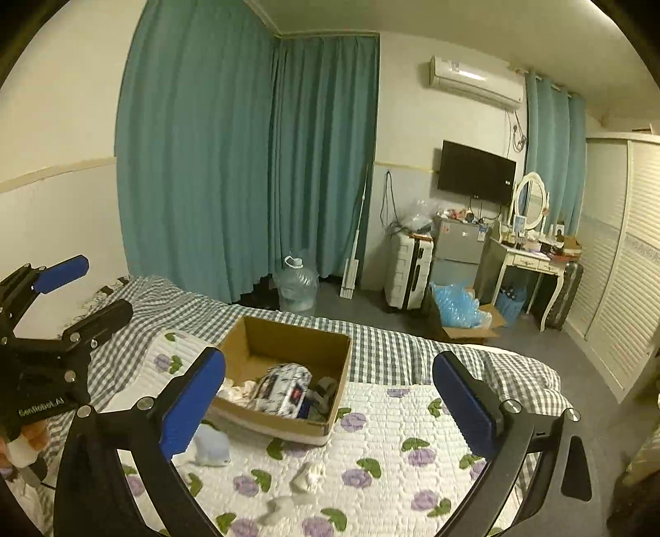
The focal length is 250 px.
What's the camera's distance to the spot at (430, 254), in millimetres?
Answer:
1750 mm.
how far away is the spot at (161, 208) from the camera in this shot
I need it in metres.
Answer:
1.001 m.
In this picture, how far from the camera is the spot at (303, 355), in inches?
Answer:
19.9 in.
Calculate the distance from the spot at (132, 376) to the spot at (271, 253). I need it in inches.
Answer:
80.4 in.
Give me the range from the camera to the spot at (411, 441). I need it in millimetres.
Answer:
366 mm.
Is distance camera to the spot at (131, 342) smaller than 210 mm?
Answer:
No.
